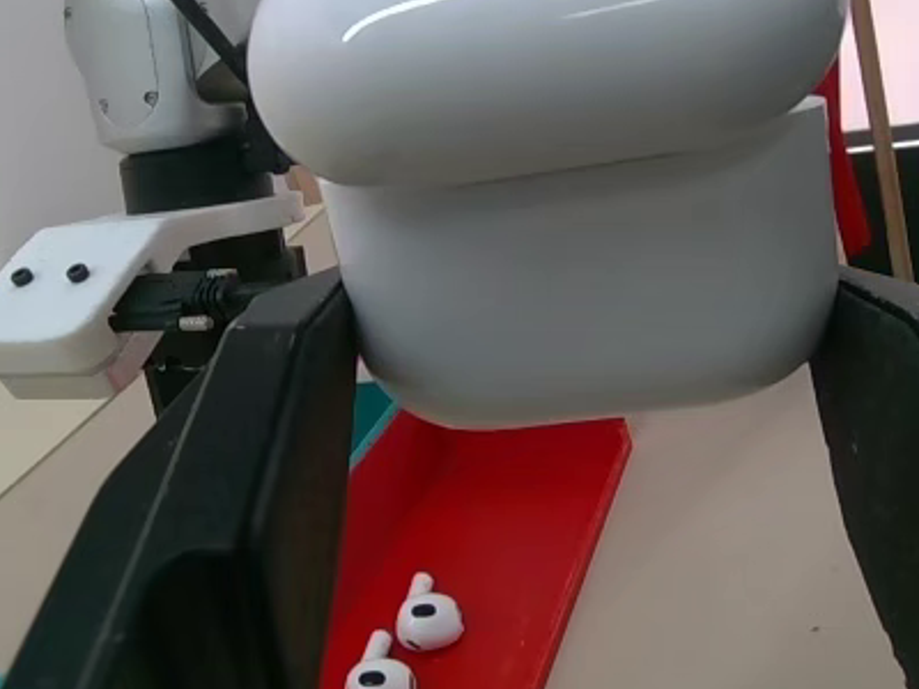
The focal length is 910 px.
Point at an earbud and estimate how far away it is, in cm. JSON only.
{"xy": [430, 623], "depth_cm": 24.2}
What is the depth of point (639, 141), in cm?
7.9
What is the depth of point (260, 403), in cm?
6.9
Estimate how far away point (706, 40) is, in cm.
7.2
